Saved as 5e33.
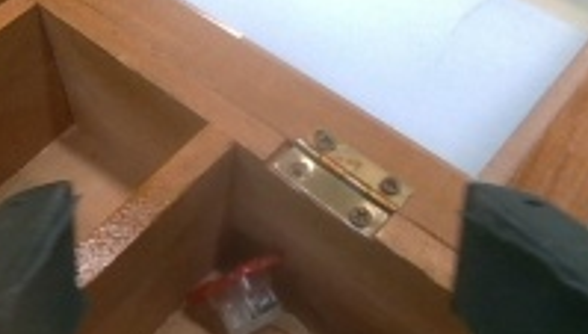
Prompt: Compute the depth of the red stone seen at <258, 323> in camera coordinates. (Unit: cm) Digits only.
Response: 14.7

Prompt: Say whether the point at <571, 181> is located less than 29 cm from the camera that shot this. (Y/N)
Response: Y

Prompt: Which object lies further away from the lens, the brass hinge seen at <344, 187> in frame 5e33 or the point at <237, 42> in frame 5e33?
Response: point at <237, 42> in frame 5e33

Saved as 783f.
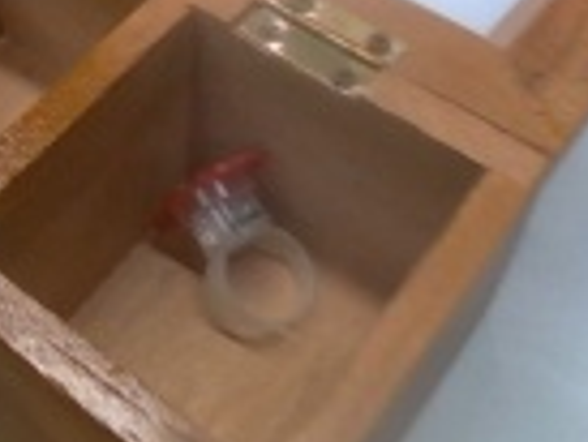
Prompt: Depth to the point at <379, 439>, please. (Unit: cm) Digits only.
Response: 13.7

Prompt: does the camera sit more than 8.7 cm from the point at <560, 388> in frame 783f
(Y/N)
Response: Y

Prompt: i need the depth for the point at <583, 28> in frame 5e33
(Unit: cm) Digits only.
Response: 19.2

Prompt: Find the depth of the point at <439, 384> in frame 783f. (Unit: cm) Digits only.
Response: 17.5

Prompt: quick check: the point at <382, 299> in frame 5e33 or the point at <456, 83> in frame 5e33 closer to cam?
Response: point at <382, 299> in frame 5e33

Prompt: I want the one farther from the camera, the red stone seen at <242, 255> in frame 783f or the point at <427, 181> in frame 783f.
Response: red stone seen at <242, 255> in frame 783f

